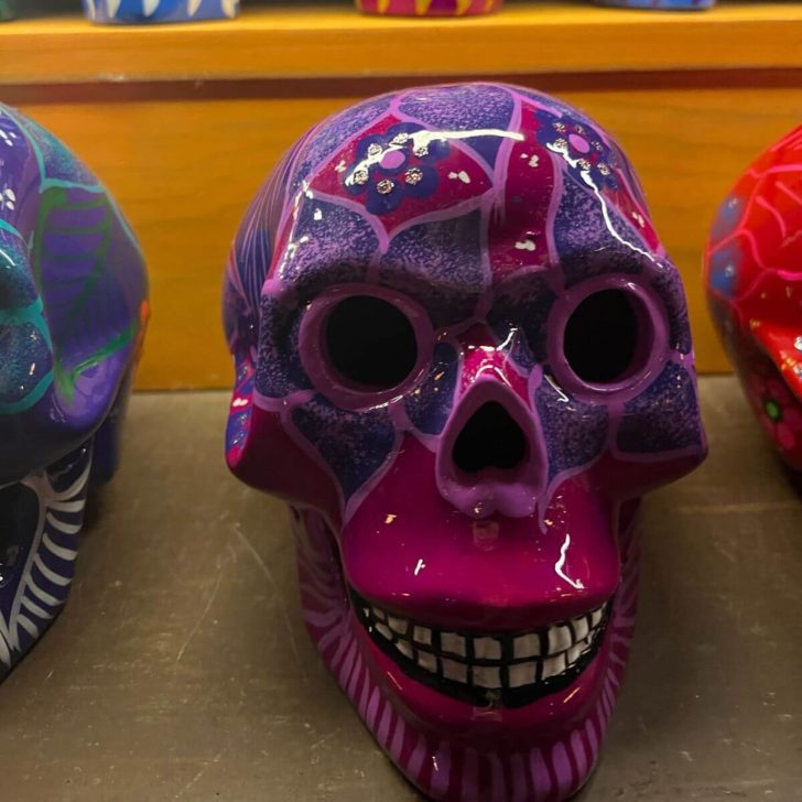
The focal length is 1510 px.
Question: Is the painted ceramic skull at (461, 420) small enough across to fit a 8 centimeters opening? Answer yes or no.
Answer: No

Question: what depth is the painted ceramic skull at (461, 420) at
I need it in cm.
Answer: The picture puts the painted ceramic skull at (461, 420) at a depth of 31.2 centimeters.

